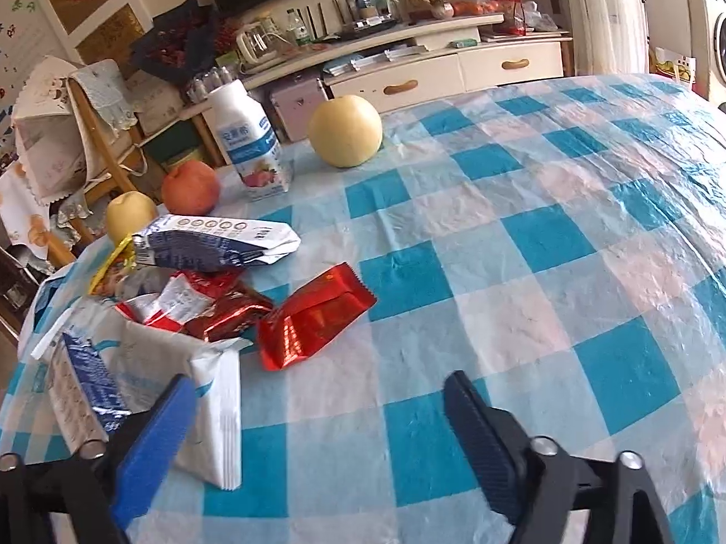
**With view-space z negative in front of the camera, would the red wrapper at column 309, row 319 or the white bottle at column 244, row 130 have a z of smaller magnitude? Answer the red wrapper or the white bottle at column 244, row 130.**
the red wrapper

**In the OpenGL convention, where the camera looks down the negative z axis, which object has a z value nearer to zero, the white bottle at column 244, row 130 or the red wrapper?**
the red wrapper

